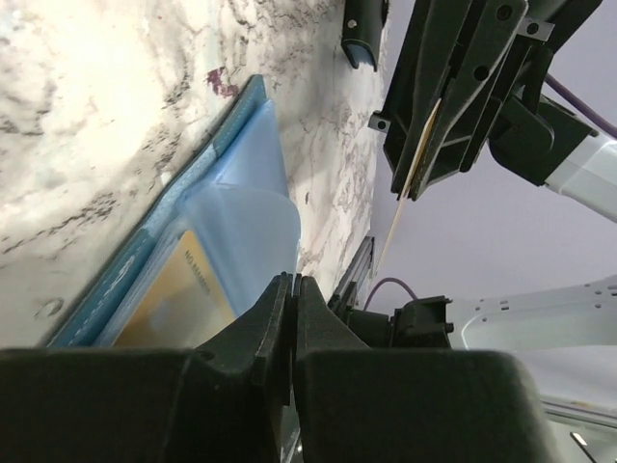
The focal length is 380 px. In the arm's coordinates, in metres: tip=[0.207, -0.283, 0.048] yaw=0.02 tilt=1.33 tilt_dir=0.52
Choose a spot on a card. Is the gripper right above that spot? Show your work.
Card: pixel (183, 309)
Going straight down, the gripper lands at: (220, 273)
Error right in the picture ≈ -0.030 m
Error up in the picture ≈ 0.002 m
Picture right, in the arm's axes = (cos(yaw), sin(yaw)) = (cos(0.02), sin(0.02)) = (1.000, 0.020)
Picture up, in the arm's axes = (-sin(yaw), cos(yaw)) = (-0.020, 1.000)
Move = error right * picture right + error up * picture up = -0.030 * (1.000, 0.020) + 0.002 * (-0.020, 1.000) = (-0.030, 0.001) m
Goal = tip + move = (0.207, -0.283) + (-0.030, 0.001) = (0.177, -0.282) m
Length of the move = sqrt((-0.030)^2 + 0.001^2) = 0.030 m
Lined up (within 0.02 m)? 0.030 >= 0.02, so no
